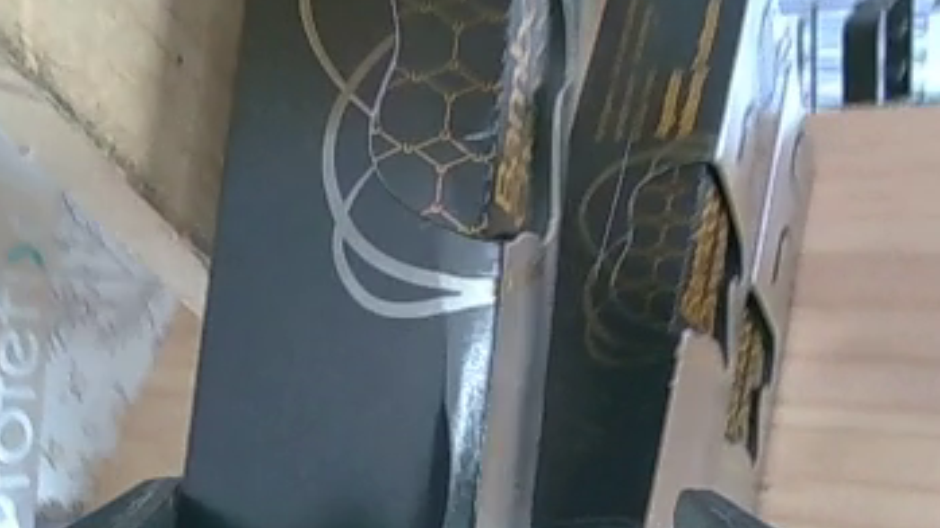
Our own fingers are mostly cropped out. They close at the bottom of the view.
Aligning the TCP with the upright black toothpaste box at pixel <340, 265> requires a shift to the left.
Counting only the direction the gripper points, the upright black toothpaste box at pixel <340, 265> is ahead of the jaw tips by 2 cm.
